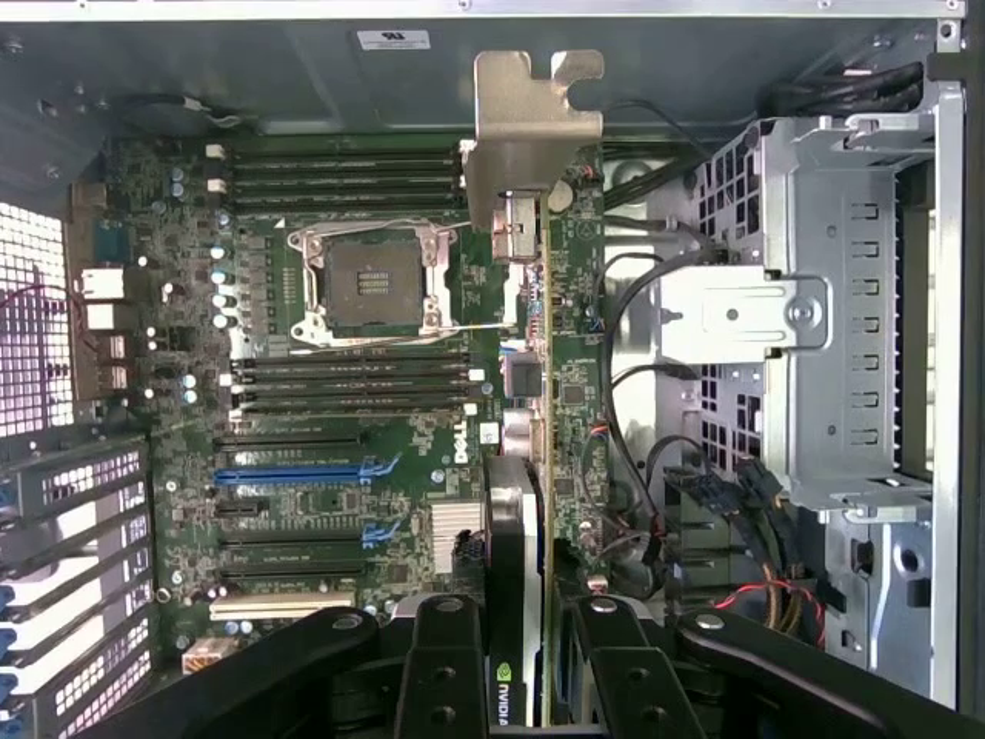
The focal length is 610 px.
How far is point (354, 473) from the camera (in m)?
0.38
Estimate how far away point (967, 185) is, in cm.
23.6
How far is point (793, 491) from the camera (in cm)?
27.7
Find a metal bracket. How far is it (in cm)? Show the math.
Pixel: (724, 314)
Edges: (660, 316), (828, 312)
Span in pixels = √((828 − 660)² + (316 − 312)²) = 168 px
Real span ≈ 8.6 cm
Distance = focal length × real span ÷ span in pixels = 610 × 8.6 ÷ 168 = 31.2 cm
